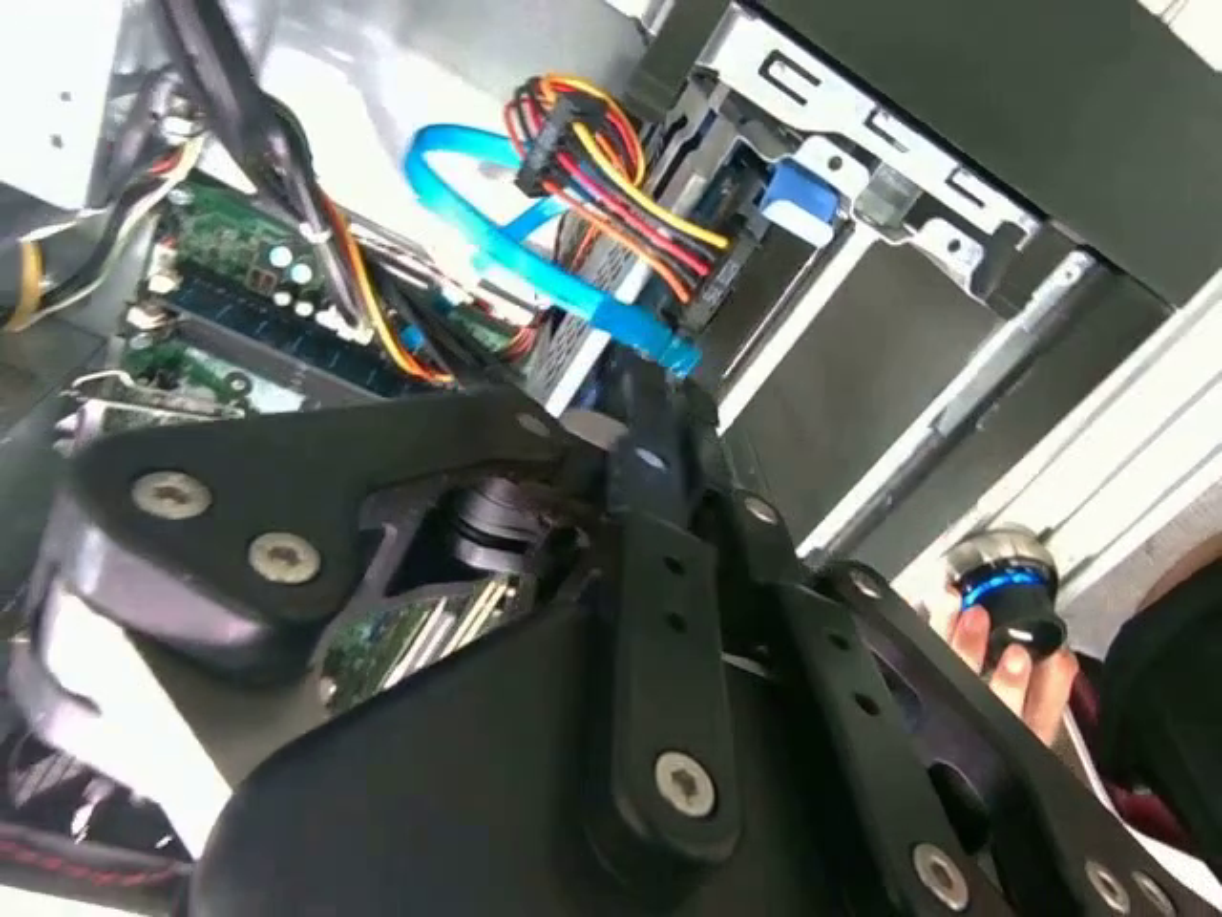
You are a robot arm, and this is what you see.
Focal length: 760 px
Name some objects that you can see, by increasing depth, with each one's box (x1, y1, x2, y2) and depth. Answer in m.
1. multicolored wire bundle: [504, 75, 729, 304], 0.168 m
2. multicolored wire bundle: [323, 195, 453, 386], 0.294 m
3. green circuit board: [174, 180, 323, 296], 0.308 m
4. green circuit board: [120, 338, 242, 403], 0.340 m

